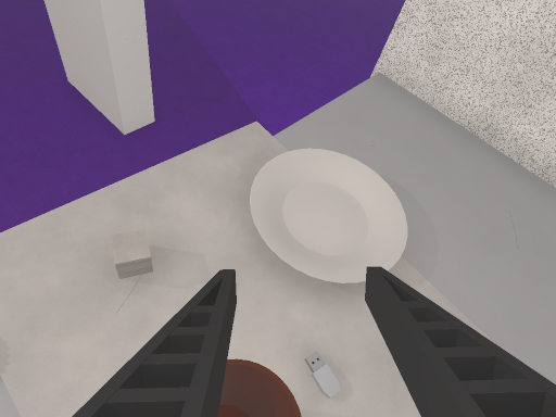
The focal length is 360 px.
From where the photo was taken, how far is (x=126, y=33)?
3.649ft

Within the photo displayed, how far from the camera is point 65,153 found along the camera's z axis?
1.28 meters

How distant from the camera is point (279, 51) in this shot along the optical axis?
1.96 meters

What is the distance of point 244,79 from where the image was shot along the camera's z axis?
1.75 m

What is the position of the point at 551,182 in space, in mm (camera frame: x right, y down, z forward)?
(384, -36, 509)

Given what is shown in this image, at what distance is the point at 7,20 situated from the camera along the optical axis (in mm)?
1648

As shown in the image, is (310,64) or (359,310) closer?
(359,310)

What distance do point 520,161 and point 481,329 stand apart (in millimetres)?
293

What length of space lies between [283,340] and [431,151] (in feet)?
1.12

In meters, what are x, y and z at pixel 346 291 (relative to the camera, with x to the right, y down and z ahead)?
(0.066, 0.079, 0.345)

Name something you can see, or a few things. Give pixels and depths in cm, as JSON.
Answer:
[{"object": "USB stick", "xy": [323, 375], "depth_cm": 28.9}, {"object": "plate", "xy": [328, 215], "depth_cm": 39.0}]

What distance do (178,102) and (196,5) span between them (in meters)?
0.86

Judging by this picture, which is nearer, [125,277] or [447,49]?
[125,277]

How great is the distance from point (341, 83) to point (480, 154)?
1497mm

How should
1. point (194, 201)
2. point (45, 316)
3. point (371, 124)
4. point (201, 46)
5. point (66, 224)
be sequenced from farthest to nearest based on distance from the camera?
point (201, 46)
point (371, 124)
point (194, 201)
point (66, 224)
point (45, 316)

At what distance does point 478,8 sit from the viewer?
46.0 centimetres

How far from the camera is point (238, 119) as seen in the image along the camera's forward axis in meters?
1.57

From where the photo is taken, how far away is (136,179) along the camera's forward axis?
1.219ft
